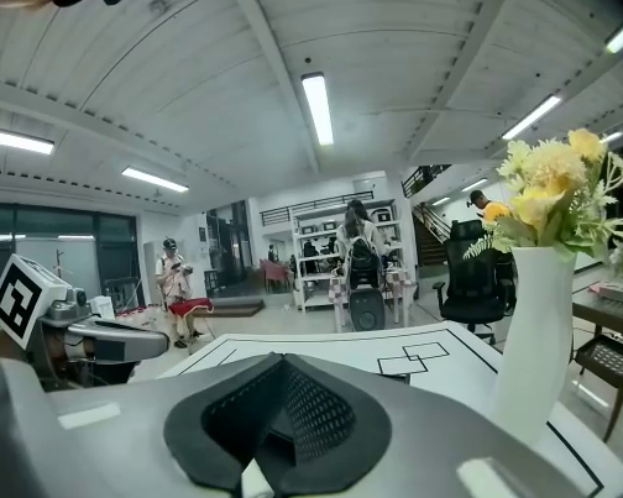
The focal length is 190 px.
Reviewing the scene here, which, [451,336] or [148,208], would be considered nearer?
[451,336]

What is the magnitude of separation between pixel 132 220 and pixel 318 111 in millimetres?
4628

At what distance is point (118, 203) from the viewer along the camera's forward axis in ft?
9.17

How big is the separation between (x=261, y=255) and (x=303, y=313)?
2.12 m

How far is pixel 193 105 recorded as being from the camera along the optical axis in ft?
5.22

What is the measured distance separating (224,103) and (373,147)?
8.986ft

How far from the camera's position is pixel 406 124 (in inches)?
104.43

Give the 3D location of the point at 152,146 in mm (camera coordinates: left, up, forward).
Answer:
(2142, 1505, 1897)

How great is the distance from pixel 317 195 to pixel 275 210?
123.1cm

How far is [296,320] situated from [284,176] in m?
3.08

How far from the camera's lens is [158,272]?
83.26 inches

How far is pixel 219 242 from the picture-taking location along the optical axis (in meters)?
4.65

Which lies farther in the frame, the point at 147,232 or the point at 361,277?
the point at 147,232

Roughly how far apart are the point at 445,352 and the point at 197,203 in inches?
207.04

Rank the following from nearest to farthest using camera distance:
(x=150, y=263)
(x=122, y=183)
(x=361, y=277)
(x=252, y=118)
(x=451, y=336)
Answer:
(x=451, y=336)
(x=361, y=277)
(x=252, y=118)
(x=122, y=183)
(x=150, y=263)

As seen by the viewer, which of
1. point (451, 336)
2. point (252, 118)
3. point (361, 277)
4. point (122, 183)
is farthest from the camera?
point (122, 183)

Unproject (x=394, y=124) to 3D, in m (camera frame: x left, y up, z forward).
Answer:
(-1.368, 2.000, 2.656)

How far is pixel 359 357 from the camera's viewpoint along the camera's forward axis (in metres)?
0.41

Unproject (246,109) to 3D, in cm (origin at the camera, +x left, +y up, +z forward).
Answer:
(73.7, 173.1, 193.2)

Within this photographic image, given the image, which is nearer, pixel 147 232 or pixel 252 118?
pixel 252 118

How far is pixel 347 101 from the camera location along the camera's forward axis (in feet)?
6.96

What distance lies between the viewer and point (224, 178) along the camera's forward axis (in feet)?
11.54

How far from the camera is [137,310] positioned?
8.158ft
